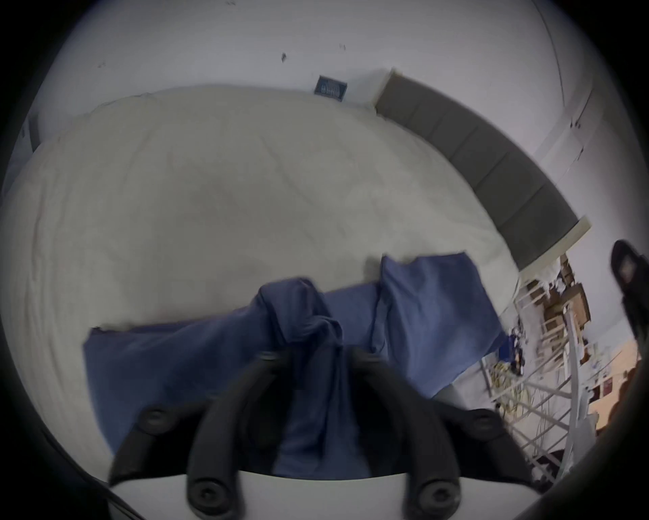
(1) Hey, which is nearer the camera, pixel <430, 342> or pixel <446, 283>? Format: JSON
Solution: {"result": "pixel <430, 342>"}
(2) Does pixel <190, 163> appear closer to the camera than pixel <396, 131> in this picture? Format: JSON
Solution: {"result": true}
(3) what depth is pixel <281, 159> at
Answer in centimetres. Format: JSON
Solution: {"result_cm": 26.8}
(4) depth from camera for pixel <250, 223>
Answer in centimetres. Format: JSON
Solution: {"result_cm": 18.9}
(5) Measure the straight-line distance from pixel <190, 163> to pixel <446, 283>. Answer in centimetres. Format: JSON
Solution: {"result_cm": 37.6}
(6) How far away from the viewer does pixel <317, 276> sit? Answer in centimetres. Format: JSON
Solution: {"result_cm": 18.5}
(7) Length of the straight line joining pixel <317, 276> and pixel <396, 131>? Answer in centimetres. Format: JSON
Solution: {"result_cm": 77.7}
